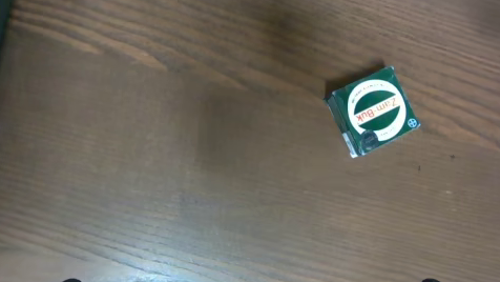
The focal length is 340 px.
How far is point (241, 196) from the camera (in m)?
0.313
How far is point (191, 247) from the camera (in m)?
0.305
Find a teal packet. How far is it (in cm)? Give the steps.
Position in the image: (369, 105)
Endpoints: (339, 127), (404, 96)
Size in pixels = sqrt((404 - 339)^2 + (127 - 96)^2) = 72 px
Physical size: about 6.5 cm
Distance = focal length * physical size / size in pixels = 340 * 6.5 / 72 = 30.7 cm
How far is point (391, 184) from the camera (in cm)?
32.9
